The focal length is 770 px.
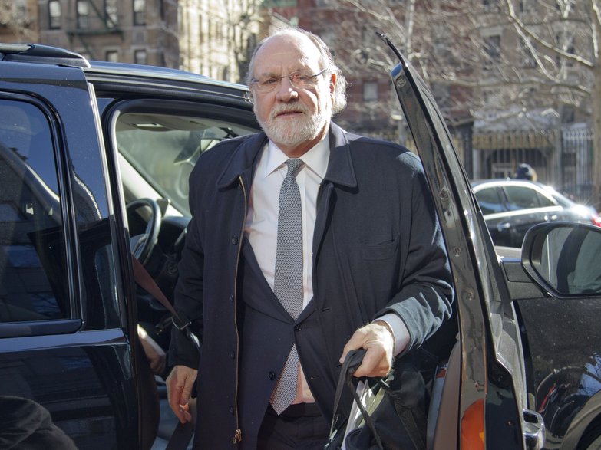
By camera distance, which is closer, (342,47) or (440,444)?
(440,444)

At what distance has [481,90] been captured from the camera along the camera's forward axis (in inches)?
1072

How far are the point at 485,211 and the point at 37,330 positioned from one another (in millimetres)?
10052

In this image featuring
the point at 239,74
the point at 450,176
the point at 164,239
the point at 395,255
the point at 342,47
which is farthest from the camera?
the point at 239,74

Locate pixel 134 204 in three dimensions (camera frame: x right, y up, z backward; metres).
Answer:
(-0.81, 0.10, -3.74)

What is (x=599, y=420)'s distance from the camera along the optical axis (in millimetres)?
2394

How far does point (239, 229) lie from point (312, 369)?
1.54ft

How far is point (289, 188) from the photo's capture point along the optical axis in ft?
7.75

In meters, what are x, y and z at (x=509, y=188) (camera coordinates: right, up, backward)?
(3.13, 0.54, -11.53)

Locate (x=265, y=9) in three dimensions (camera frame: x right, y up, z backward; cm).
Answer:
(-131, 815, -2905)

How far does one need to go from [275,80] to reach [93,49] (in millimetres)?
38477

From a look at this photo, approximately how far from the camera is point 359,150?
2357mm

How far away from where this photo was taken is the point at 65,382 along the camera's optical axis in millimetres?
1839

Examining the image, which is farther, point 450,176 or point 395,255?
point 395,255

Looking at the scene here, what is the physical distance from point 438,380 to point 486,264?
1.22 feet

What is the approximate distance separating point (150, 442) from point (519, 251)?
2136 millimetres

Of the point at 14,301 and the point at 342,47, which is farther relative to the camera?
the point at 342,47

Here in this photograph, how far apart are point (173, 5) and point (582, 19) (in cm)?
2343

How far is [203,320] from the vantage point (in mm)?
2580

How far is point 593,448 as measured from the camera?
2400mm

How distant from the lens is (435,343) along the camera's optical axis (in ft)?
7.27

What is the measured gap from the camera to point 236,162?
2438mm

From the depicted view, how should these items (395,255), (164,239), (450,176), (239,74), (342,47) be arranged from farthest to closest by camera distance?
(239,74), (342,47), (164,239), (395,255), (450,176)
